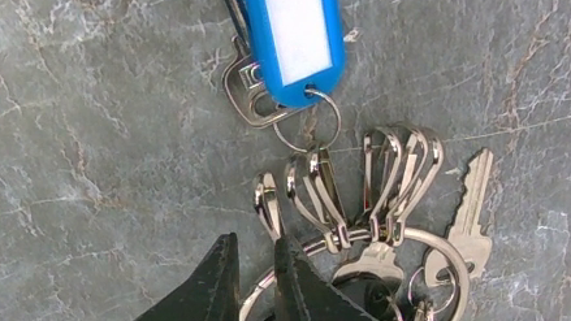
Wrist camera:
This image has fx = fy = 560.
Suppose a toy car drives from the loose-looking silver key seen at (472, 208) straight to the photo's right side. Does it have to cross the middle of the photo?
no
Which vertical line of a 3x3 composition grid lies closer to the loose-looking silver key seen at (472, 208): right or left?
right
